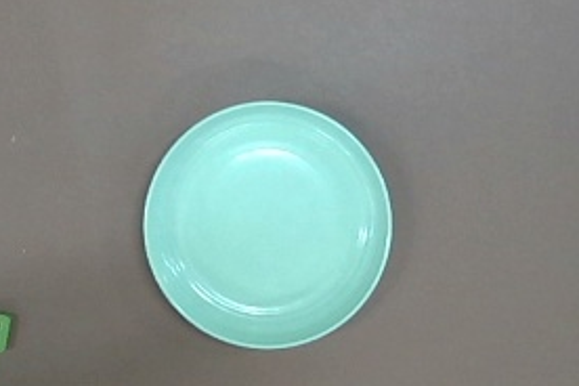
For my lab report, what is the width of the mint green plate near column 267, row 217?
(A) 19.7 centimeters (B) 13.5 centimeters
(A) 19.7 centimeters
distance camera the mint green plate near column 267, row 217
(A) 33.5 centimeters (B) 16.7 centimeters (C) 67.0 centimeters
(C) 67.0 centimeters
